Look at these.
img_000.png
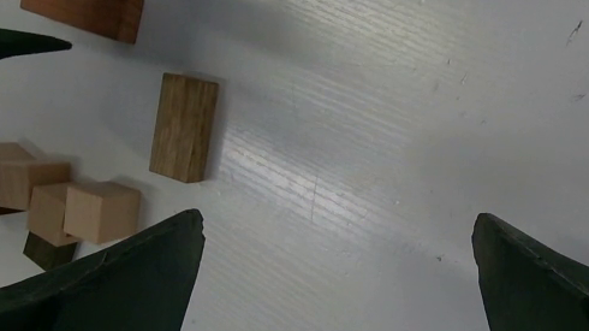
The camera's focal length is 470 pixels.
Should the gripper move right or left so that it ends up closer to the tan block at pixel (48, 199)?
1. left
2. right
1
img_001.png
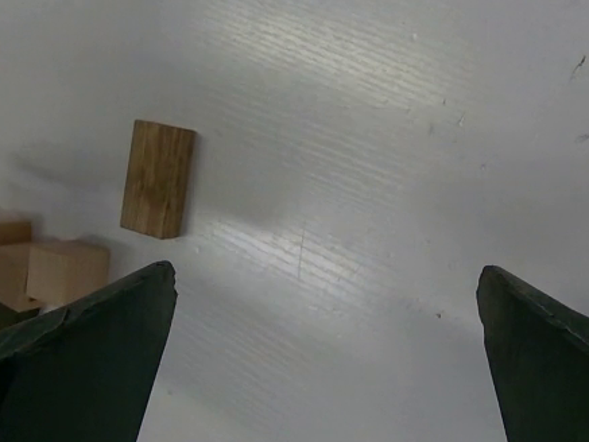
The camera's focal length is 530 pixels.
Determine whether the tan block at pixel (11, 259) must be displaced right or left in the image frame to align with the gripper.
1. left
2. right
2
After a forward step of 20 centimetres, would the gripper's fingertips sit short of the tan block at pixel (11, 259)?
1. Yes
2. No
2
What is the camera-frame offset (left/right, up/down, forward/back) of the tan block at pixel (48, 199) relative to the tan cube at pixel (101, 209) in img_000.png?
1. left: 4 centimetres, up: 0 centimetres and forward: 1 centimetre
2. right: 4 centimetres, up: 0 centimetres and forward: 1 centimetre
1
